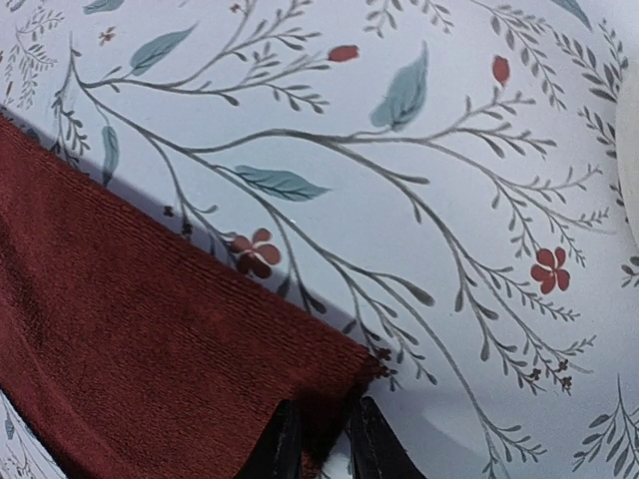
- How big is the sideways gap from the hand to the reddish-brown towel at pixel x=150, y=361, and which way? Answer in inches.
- Left by 2.4 in.
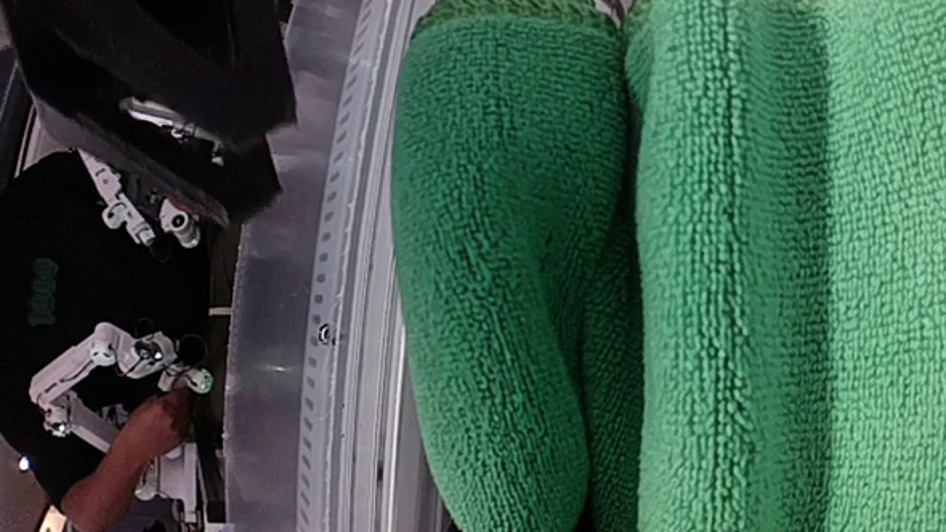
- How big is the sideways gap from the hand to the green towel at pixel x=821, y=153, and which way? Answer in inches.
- Right by 1.5 in.
